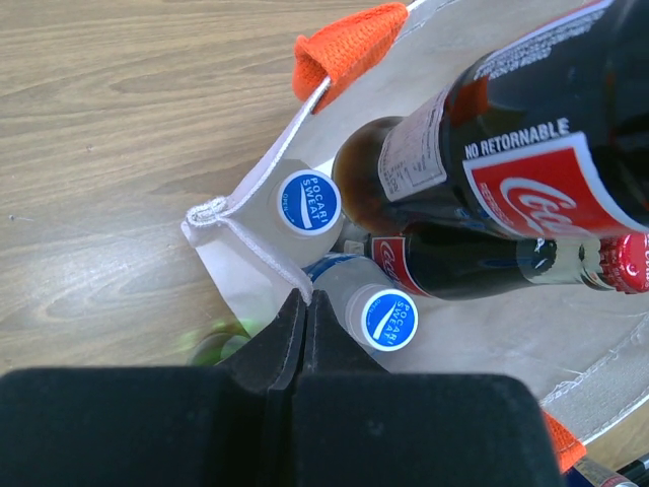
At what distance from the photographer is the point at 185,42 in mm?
354

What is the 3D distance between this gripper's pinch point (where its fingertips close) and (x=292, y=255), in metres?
0.04

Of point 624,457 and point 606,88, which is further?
point 624,457

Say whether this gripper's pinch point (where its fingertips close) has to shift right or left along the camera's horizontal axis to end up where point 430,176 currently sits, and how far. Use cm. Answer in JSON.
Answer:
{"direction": "right", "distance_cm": 4.0}

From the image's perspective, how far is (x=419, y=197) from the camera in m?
0.14

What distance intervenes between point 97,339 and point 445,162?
13.01 inches

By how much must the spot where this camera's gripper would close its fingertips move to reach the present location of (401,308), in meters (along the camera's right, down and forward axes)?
(0.041, 0.010, 0.037)

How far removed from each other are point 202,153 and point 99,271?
13.4 centimetres

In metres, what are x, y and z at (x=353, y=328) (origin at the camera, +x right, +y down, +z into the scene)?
(0.012, 0.037, 0.186)

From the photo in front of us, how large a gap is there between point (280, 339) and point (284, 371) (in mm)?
20

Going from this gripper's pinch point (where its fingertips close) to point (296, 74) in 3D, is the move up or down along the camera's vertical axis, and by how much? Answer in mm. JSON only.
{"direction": "up", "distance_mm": 77}

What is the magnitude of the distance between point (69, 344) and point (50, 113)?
19.2cm

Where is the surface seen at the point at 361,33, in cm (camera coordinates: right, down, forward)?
(1.1, -6.9, 12.7)

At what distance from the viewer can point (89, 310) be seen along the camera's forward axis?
332 mm

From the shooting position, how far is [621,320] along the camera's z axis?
0.788 ft

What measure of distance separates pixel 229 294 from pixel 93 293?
112mm

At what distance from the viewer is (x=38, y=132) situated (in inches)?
12.62

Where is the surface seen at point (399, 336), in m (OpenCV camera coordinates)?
(0.034, 0.041, 0.186)

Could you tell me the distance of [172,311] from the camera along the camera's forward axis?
351mm

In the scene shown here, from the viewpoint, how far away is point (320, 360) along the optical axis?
8.1 centimetres

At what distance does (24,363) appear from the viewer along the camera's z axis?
1.043 ft

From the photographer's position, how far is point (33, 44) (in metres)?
0.32

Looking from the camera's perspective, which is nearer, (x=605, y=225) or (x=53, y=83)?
(x=605, y=225)

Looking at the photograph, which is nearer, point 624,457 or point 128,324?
point 128,324

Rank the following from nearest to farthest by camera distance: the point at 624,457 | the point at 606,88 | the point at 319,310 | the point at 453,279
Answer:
the point at 606,88 → the point at 319,310 → the point at 453,279 → the point at 624,457

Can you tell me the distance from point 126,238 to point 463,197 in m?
0.31

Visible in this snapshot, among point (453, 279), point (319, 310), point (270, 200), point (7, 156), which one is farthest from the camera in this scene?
point (7, 156)
